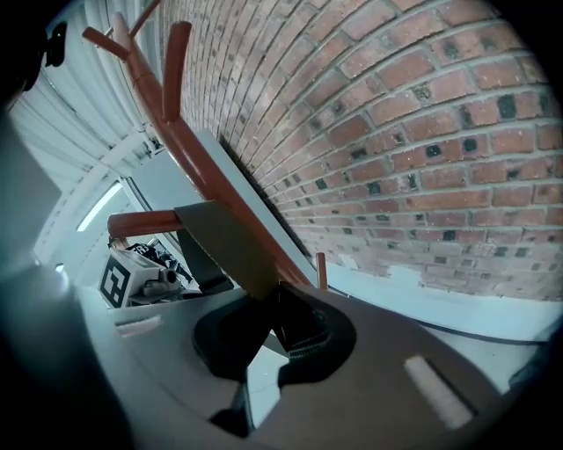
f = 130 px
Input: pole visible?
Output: Yes.
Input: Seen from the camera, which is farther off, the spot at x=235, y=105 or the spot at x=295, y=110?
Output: The spot at x=235, y=105.
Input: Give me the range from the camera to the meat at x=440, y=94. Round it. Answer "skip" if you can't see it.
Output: skip
